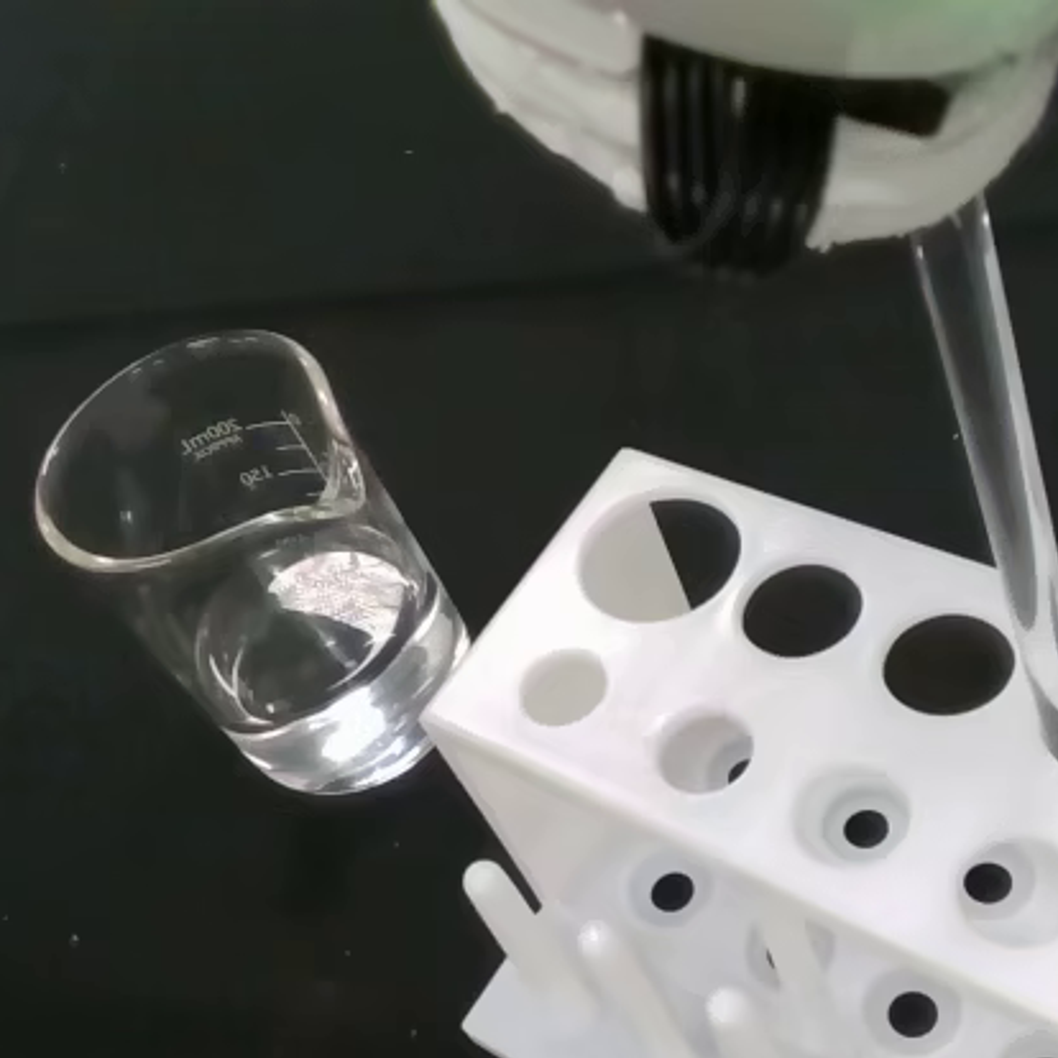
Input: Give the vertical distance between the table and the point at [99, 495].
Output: 85 millimeters
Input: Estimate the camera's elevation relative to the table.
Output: 310 millimeters
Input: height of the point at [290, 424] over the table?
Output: 70 millimeters
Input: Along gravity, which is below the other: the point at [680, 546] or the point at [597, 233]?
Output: the point at [597, 233]
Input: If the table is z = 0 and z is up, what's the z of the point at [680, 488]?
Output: 87 millimeters
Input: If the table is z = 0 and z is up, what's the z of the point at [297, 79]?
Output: 0 millimeters
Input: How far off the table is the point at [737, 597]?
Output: 88 millimeters
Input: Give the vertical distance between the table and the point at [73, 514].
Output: 91 millimeters
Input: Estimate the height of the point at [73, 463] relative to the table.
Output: 94 millimeters
